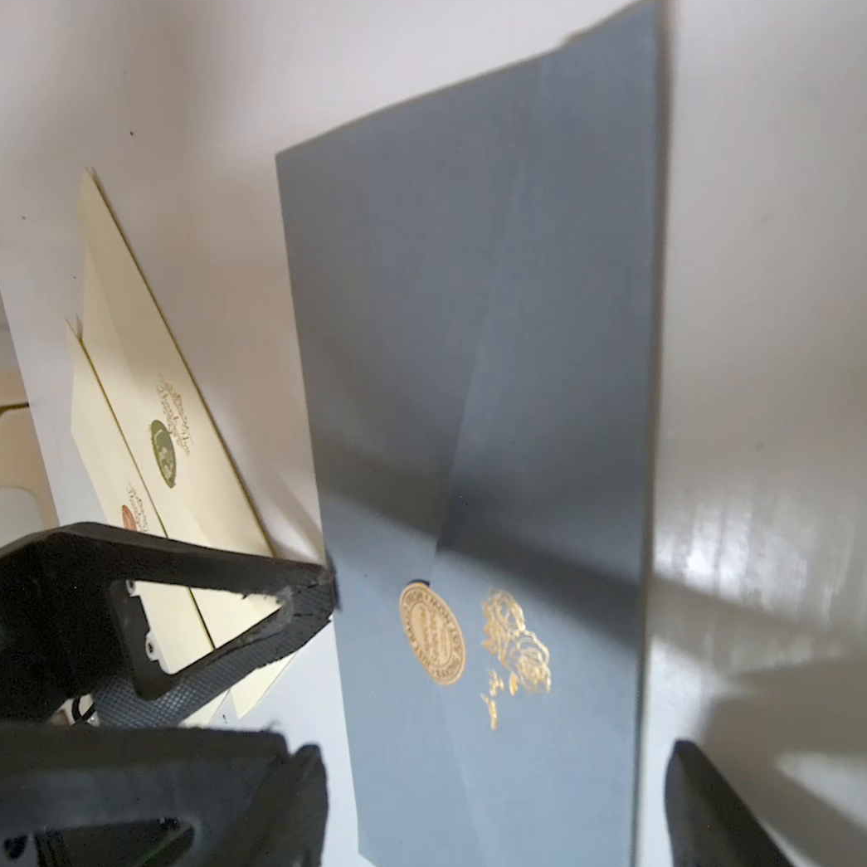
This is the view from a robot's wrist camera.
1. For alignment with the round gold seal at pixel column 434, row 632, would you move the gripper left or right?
It's left for the round gold seal at pixel column 434, row 632.
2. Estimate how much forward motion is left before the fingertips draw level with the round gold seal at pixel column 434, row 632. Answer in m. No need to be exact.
It's 0.05 metres.
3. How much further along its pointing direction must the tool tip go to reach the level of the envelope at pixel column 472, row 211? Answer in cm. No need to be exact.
Estimated 5 centimetres.
